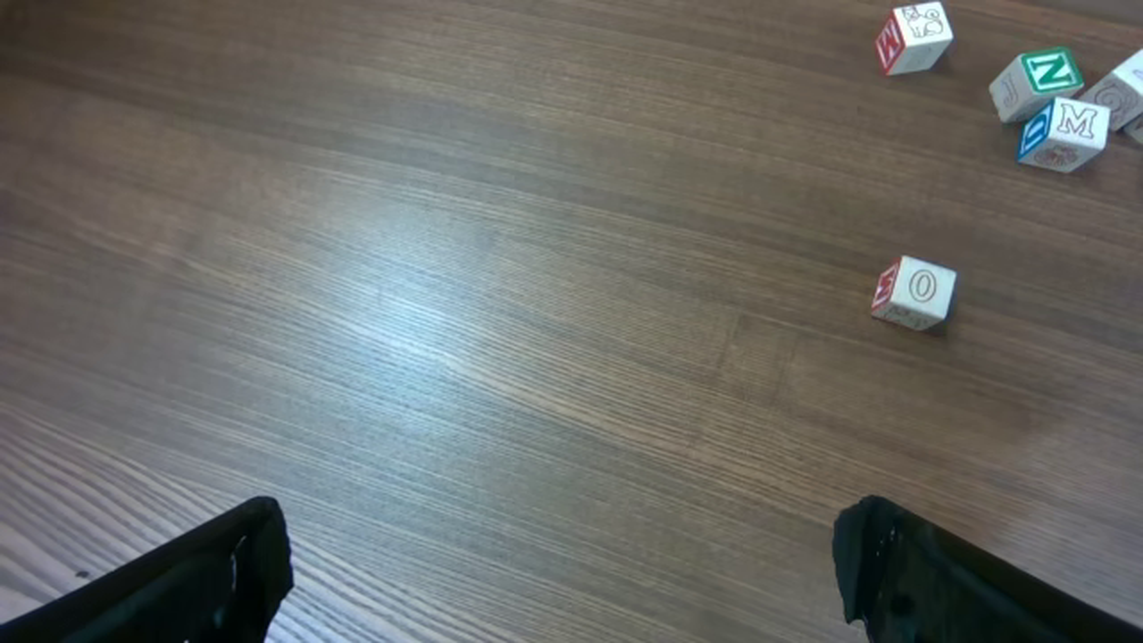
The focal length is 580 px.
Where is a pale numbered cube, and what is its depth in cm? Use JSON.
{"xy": [1065, 131], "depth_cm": 35.3}
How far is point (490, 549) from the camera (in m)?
0.334
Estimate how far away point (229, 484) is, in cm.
35.3
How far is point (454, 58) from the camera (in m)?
0.432
